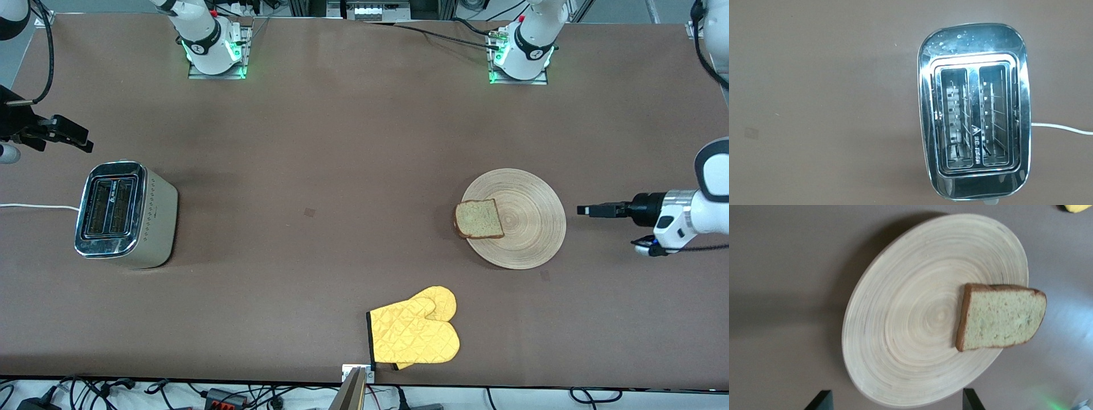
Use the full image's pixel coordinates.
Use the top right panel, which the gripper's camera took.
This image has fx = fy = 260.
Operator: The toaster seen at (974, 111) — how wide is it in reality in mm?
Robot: roughly 155mm
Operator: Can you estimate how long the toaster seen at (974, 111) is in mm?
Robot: roughly 248mm
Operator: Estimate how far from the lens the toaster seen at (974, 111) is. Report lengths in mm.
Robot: roughly 366mm
